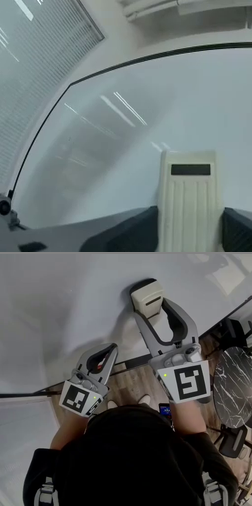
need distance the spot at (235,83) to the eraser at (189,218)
Around 189 millimeters.
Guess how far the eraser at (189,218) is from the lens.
Around 78 millimeters.
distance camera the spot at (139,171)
Close to 174 millimeters.
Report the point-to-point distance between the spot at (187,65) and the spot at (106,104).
They're about 199 millimeters apart.
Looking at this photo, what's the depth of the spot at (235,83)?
About 152 millimeters.
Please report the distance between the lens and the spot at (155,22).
Maybe 1611 millimeters.
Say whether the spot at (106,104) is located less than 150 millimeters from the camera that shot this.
No.
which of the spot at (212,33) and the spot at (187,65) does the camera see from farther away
I think the spot at (212,33).
